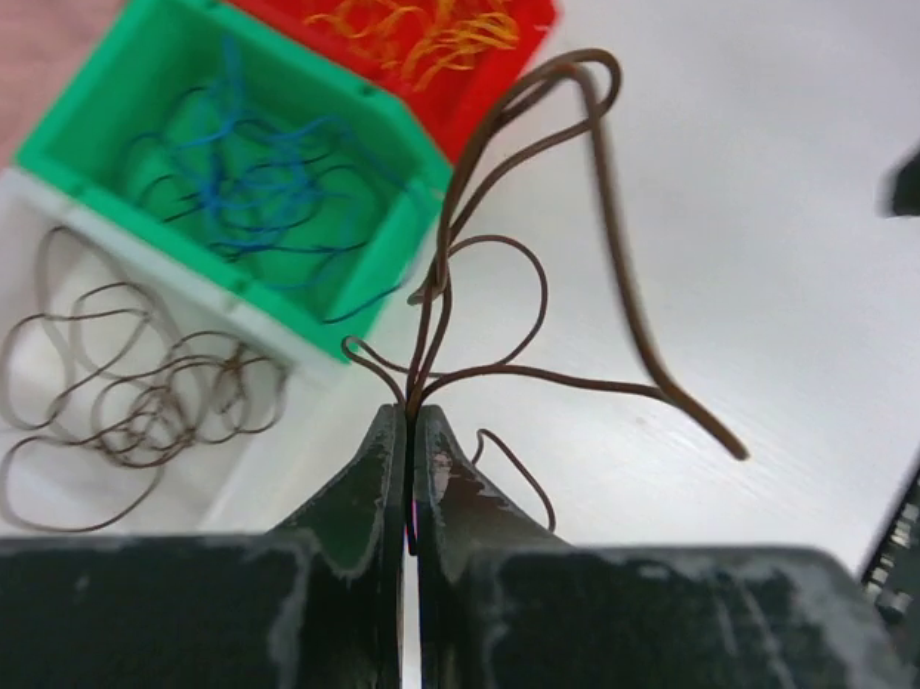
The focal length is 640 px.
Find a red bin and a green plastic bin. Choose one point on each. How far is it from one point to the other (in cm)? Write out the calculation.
Red bin: at (440, 37), depth ≈ 36.1 cm
Green plastic bin: at (156, 56), depth ≈ 33.1 cm
Gap in the image plane ≈ 15.1 cm
Depth gap = 36.1 - 33.1 = 3.0 cm
Distance = sqrt(gap in the image plane^2 + depth gap^2) = sqrt(15.1^2 + 3.0^2) = 15.4 cm
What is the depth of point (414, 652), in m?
0.085
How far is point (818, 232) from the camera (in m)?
0.392
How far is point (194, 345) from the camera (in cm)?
35.7
